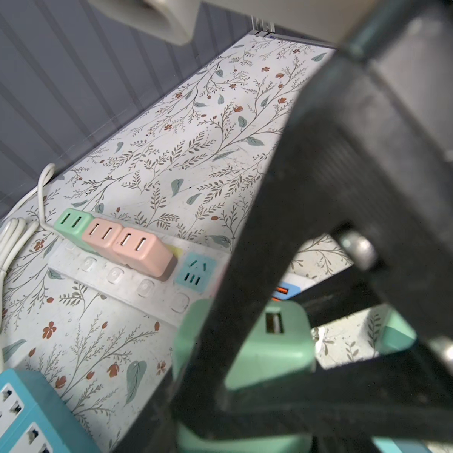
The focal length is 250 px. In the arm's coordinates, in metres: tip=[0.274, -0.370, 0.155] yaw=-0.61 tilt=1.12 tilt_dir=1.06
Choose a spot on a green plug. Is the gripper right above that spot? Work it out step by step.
Green plug: at (278, 348)
Going straight down, the gripper lands at: (242, 373)
Gap right in the picture: about 0.017 m
Gap up in the picture: about 0.001 m
Picture right, in the arm's axes = (cos(yaw), sin(yaw)) = (cos(-0.61), sin(-0.61)) = (0.820, -0.573)
Picture up, in the arm's axes = (-sin(yaw), cos(yaw)) = (0.573, 0.820)
Move = gap right * picture right + gap up * picture up = 0.017 * (0.820, -0.573) + 0.001 * (0.573, 0.820) = (0.015, -0.009) m
Target = tip + move = (0.274, -0.370) + (0.015, -0.009) = (0.289, -0.379) m
Distance to move = sqrt(0.015^2 + (-0.009)^2) = 0.017 m
Lined up (within 0.02 m)? 0.017 < 0.02, so yes
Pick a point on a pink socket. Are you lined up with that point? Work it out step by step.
Pink socket: at (139, 249)
Going straight down, the gripper lands at: (242, 373)
Gap right in the picture: about -0.102 m
Gap up in the picture: about 0.102 m
Picture right, in the arm's axes = (cos(yaw), sin(yaw)) = (cos(-0.61), sin(-0.61)) = (0.820, -0.573)
Picture up, in the arm's axes = (-sin(yaw), cos(yaw)) = (0.573, 0.820)
Move = gap right * picture right + gap up * picture up = -0.102 * (0.820, -0.573) + 0.102 * (0.573, 0.820) = (-0.025, 0.142) m
Target = tip + move = (0.274, -0.370) + (-0.025, 0.142) = (0.249, -0.228) m
Distance to move = sqrt((-0.025)^2 + 0.142^2) = 0.144 m
Lined up (within 0.02 m)? 0.144 >= 0.02, so no
